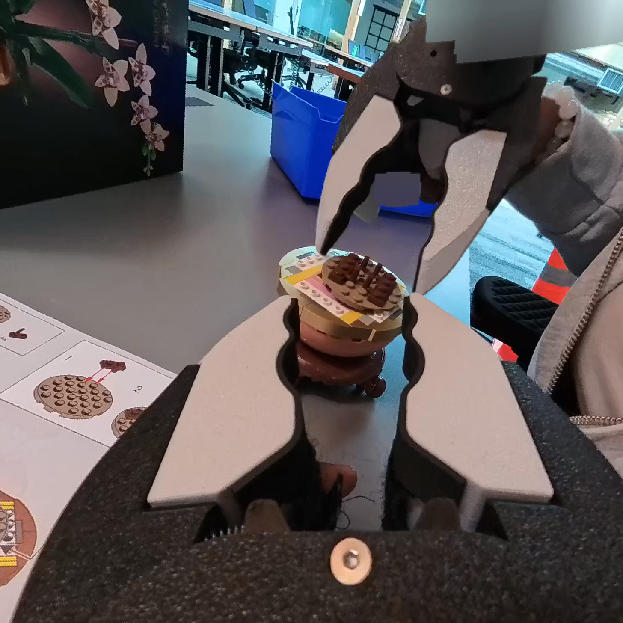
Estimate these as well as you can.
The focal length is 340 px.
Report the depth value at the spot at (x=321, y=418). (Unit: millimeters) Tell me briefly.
199 millimeters.
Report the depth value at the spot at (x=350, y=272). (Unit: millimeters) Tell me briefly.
192 millimeters.
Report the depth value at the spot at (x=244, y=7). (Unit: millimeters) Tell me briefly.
4086 millimeters.
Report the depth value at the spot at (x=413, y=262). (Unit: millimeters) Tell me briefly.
405 millimeters.
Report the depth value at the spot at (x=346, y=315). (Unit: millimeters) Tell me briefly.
174 millimeters.
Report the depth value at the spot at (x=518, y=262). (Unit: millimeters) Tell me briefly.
2605 millimeters.
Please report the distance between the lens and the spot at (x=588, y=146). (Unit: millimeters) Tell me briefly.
Looks like 213 millimeters.
